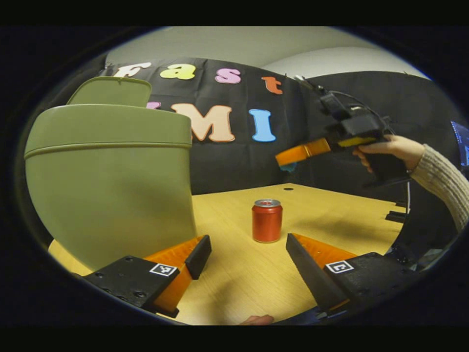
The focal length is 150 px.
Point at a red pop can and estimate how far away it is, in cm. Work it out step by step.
Location: (267, 207)
Edge pixels: (252, 220), (281, 220)
Size in pixels = 281 - 252 = 29 px
Actual size: about 5.7 cm
Depth = focal length * actual size / size in pixels = 150 * 5.7 / 29 = 29.5 cm
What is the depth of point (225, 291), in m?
0.156
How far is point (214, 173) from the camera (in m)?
0.822
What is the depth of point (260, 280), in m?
0.181
